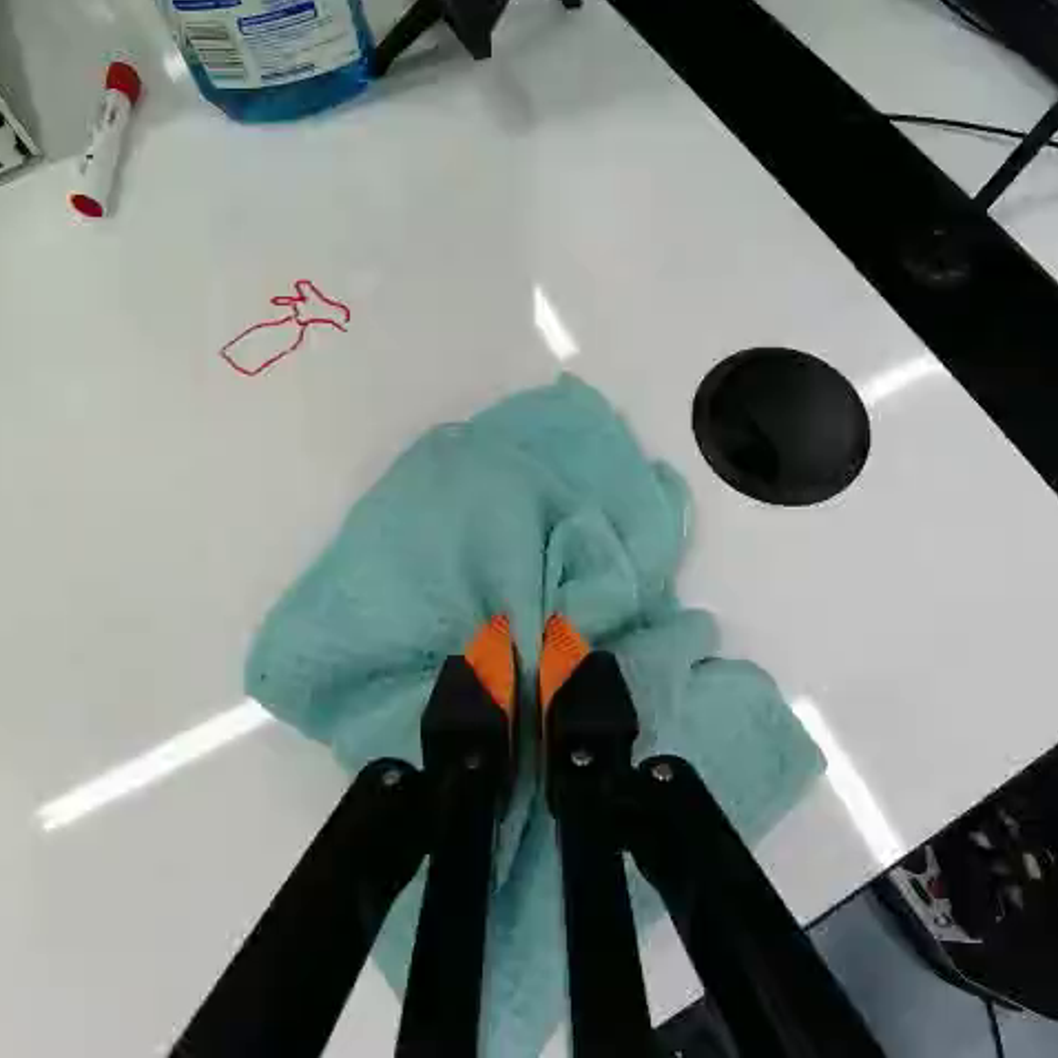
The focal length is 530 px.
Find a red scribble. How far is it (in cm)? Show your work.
Location: (291, 322)
Opposite edges: (223, 356), (332, 298)
Size in the image = √((332 − 223)² + (356 − 298)²) = 123 px
Physical size ≈ 6.7 cm
Depth = focal length × physical size / size in the image = 530 × 6.7 / 123 = 28.9 cm
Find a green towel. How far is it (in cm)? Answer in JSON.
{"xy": [468, 514], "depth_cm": 21.8}
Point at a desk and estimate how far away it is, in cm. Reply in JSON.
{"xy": [47, 505], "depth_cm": 26.1}
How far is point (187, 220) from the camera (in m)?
0.314
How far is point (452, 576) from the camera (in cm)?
20.7
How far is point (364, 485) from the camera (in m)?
0.265
